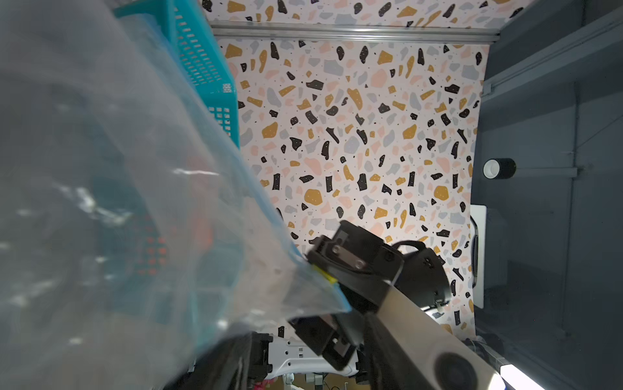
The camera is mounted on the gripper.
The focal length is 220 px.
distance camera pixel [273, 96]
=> around 69.8 centimetres
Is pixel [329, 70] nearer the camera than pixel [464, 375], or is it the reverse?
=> pixel [464, 375]
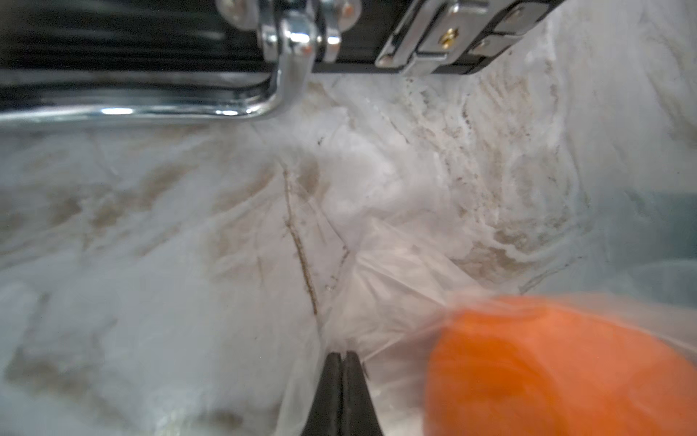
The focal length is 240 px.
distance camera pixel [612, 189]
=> around 15.4 centimetres
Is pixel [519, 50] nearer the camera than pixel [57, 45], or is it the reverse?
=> pixel [57, 45]
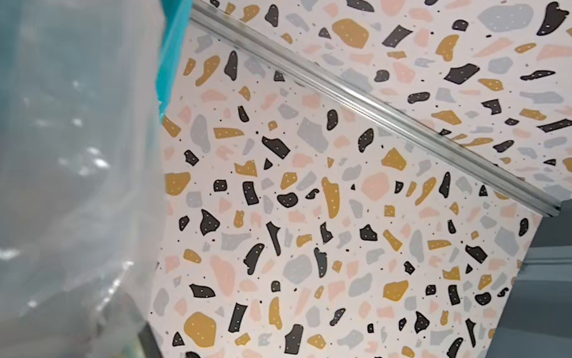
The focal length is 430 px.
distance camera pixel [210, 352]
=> around 72.1 centimetres
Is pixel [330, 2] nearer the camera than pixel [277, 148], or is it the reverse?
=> pixel [330, 2]
